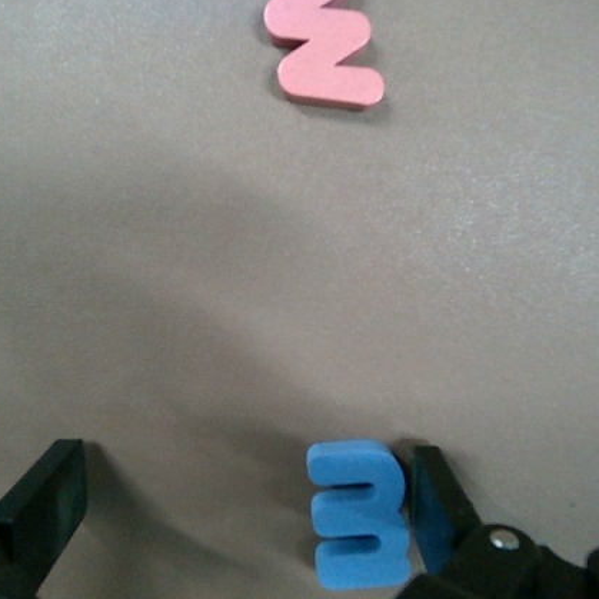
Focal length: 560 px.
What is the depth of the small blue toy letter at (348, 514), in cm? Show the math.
True span ≈ 2.2 cm
Endpoints: (312, 518), (398, 510)
Span in the image = √((398 - 312)² + (518 - 510)²) = 86 px
Depth = focal length × true span / span in the image = 560 × 2.2 / 86 = 14.3 cm
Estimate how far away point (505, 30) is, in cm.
13.5
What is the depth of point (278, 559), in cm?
14.5
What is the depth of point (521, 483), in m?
0.142
